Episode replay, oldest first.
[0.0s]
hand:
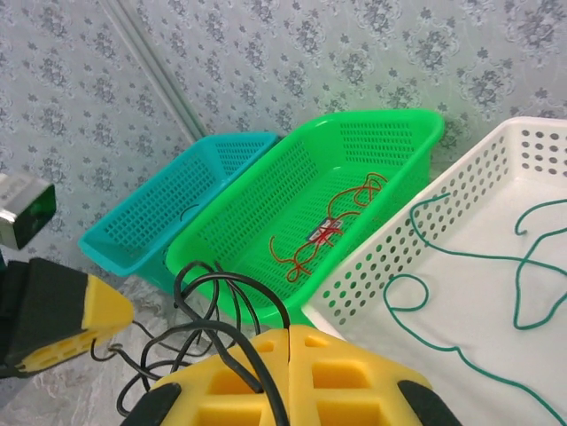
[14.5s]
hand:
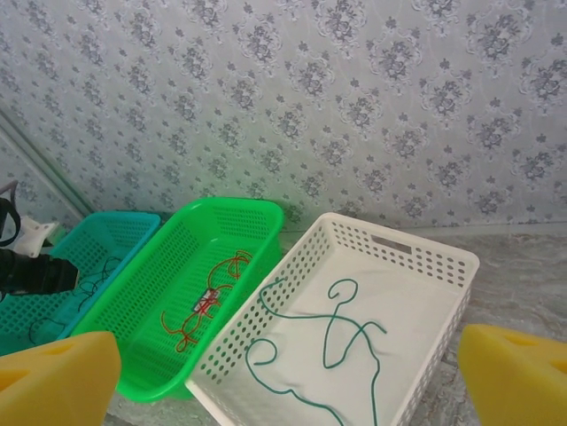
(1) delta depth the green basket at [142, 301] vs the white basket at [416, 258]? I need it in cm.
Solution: 14.0
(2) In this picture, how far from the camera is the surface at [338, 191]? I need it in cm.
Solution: 62.7
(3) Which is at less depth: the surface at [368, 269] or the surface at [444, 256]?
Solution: surface at [444, 256]
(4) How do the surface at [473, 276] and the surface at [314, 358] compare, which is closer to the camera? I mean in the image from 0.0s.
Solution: surface at [314, 358]
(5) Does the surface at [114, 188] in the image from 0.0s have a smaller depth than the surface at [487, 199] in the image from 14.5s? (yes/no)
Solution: no
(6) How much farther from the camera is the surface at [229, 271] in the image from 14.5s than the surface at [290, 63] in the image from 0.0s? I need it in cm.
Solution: 10.1
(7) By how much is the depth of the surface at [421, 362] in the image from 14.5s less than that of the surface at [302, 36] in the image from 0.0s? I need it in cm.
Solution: 9.2
